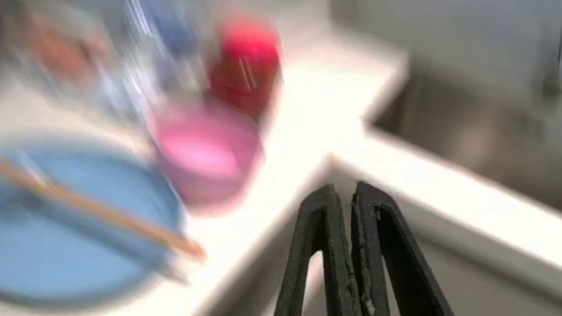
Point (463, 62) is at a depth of 1157 mm.
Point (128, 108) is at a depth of 653 mm.
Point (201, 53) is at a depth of 695 mm.
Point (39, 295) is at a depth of 406 mm.
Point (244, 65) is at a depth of 646 mm.
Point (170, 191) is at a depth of 539 mm.
